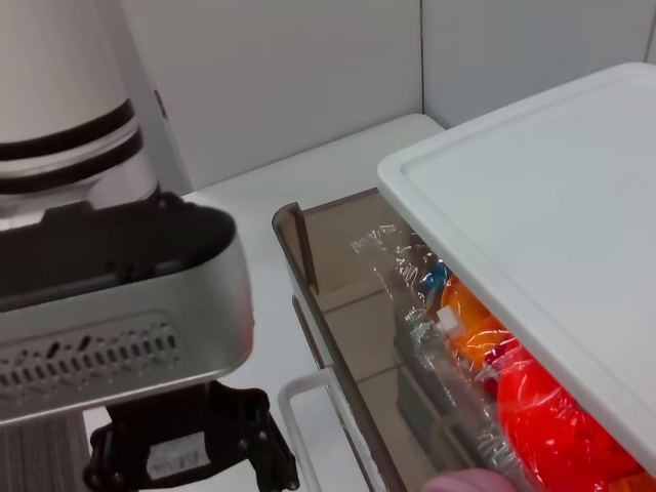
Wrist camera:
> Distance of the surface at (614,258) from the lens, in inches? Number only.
12.7
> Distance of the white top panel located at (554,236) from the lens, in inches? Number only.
13.4
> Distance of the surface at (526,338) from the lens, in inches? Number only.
11.7
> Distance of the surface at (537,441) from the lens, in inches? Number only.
12.4
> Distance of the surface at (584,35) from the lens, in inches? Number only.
23.6
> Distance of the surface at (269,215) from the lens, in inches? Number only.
31.9
